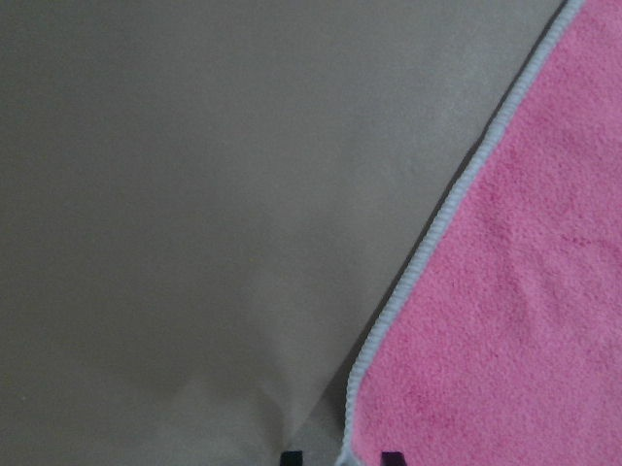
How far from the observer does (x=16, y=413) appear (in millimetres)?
144

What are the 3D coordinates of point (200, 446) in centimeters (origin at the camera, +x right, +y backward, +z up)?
(-3.9, -16.1, -7.5)

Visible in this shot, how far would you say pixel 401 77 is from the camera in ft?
0.580

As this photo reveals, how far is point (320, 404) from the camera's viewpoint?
0.567 ft

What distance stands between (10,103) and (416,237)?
0.149m

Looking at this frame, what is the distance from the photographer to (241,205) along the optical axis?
16.1 centimetres

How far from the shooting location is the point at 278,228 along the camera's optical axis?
16.5cm

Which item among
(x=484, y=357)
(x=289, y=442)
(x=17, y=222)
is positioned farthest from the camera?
(x=484, y=357)

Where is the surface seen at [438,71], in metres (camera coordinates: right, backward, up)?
(0.051, -0.181, 0.066)

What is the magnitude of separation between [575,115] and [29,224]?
219mm

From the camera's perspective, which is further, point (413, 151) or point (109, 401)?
point (413, 151)

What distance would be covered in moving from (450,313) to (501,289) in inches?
1.01

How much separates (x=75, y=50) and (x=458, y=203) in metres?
0.150

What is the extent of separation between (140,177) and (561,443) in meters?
0.214

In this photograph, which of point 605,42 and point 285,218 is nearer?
point 285,218

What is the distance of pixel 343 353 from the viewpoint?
175mm

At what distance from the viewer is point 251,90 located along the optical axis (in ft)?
0.527

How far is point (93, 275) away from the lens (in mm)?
149

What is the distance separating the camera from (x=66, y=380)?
0.483 ft

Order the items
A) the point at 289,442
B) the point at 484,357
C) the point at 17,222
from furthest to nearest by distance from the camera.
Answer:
the point at 484,357 > the point at 289,442 > the point at 17,222

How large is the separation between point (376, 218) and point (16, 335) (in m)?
0.130

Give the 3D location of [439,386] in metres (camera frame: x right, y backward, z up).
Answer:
(0.053, -0.186, -0.063)
